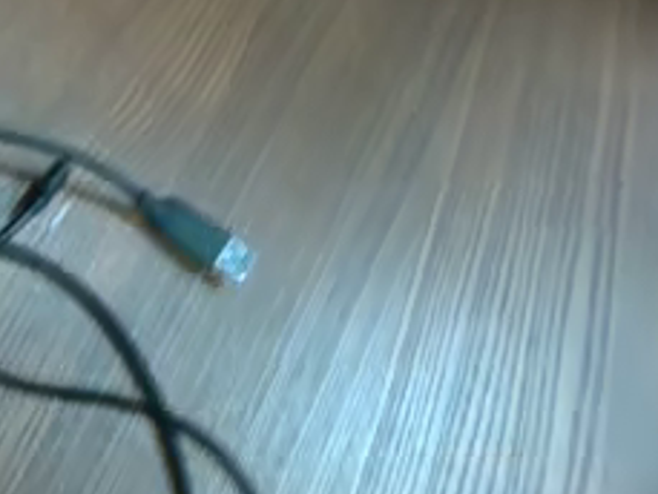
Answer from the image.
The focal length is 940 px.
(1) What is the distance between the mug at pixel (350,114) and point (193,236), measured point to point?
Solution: no mug in view
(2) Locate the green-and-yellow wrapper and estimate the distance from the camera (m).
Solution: not in view
